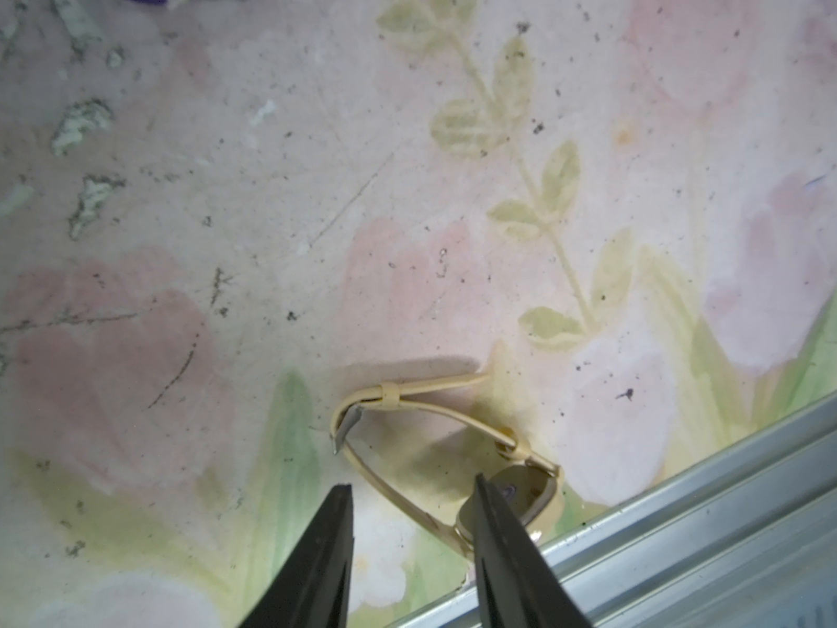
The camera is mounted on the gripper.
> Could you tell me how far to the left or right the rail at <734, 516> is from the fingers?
Right by 14.8 cm.
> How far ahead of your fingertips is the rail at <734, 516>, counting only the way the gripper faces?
4.1 cm.
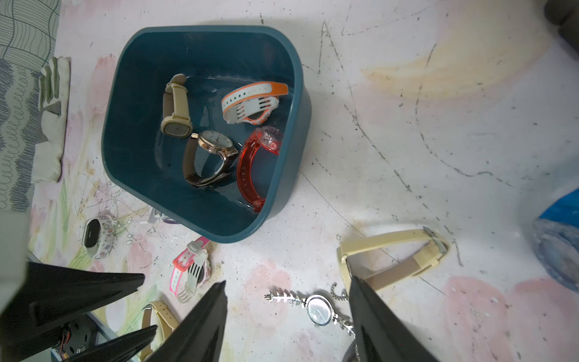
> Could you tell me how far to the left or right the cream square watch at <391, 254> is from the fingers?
Right by 8.7 cm.
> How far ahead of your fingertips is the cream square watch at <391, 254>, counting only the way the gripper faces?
6.4 cm.
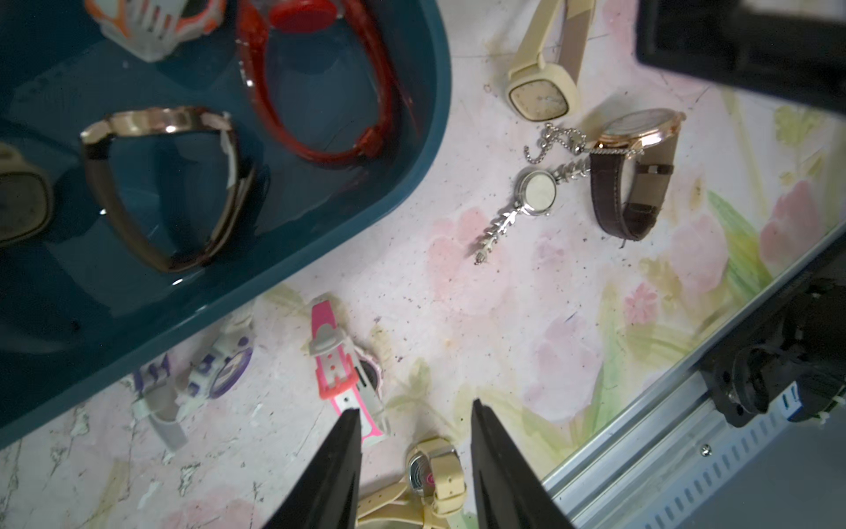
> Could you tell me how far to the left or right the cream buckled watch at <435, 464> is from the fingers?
Right by 1.0 cm.
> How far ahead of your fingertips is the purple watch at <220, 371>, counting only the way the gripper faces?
3.9 cm.
